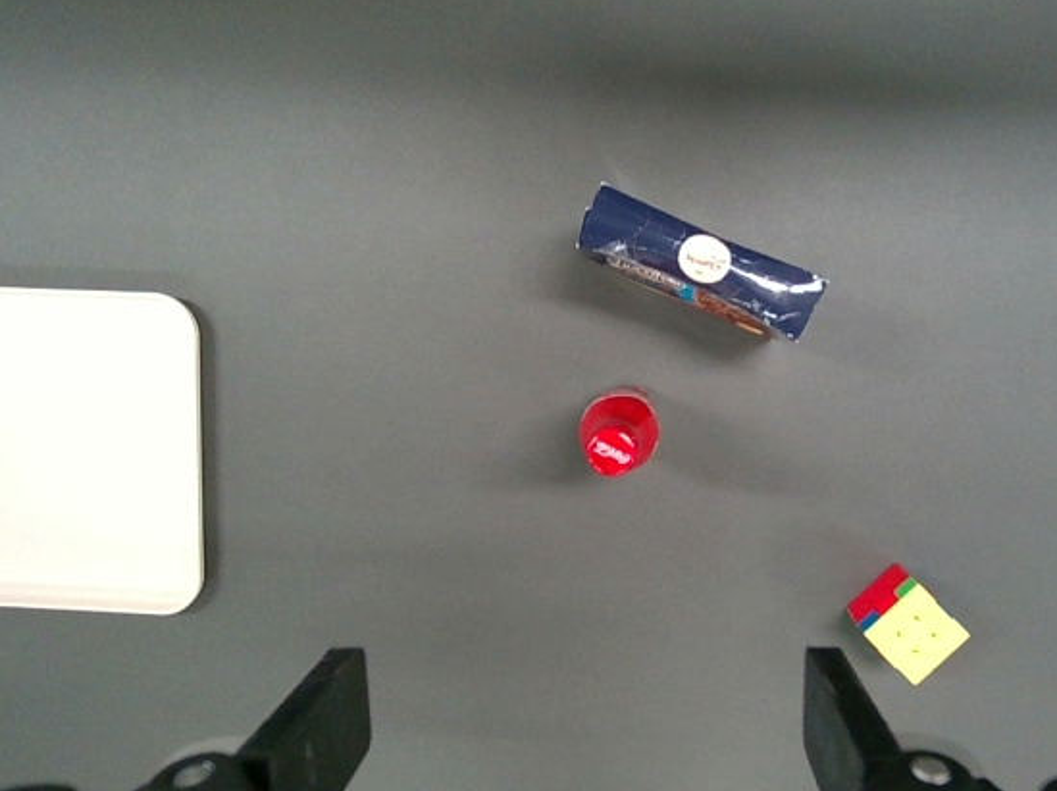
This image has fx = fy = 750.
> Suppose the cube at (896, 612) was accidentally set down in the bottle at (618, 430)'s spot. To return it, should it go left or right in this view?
Right
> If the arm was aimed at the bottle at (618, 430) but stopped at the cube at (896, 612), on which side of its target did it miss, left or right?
Right
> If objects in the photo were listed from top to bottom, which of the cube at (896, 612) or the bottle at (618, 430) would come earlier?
The bottle
